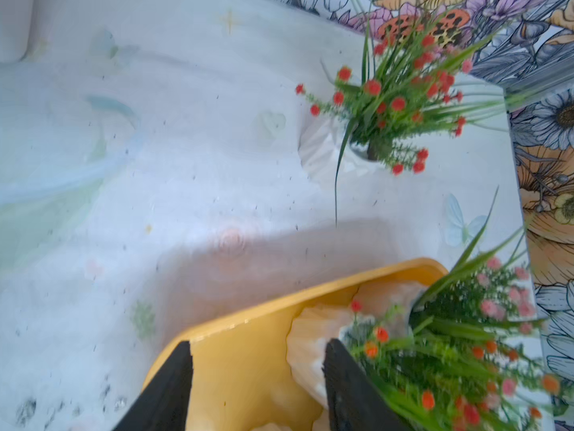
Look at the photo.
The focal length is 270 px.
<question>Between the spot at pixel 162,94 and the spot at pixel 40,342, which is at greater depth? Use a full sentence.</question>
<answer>Depth comparison of the spot at pixel 162,94 and the spot at pixel 40,342: the farther is the spot at pixel 162,94.</answer>
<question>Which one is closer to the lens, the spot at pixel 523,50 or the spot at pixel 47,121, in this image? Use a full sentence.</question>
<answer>Comparing how far the spot at pixel 523,50 and the spot at pixel 47,121 are from the camera, the nearer is the spot at pixel 47,121.</answer>
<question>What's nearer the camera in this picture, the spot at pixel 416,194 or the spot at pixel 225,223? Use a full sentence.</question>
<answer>Out of the spot at pixel 416,194 and the spot at pixel 225,223, closest to the camera is the spot at pixel 225,223.</answer>
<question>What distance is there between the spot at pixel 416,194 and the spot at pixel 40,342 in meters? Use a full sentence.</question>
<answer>The Euclidean distance from the spot at pixel 416,194 to the spot at pixel 40,342 measures 0.474 m.</answer>
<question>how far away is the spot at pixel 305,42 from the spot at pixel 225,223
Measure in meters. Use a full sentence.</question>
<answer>The Euclidean distance from the spot at pixel 225,223 to the spot at pixel 305,42 measures 0.271 m.</answer>
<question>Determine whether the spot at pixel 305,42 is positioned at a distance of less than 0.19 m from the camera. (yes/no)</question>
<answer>no</answer>
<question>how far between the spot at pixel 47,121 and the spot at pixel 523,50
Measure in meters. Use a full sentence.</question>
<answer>The 3D distance between the spot at pixel 47,121 and the spot at pixel 523,50 comes to 0.738 m.</answer>
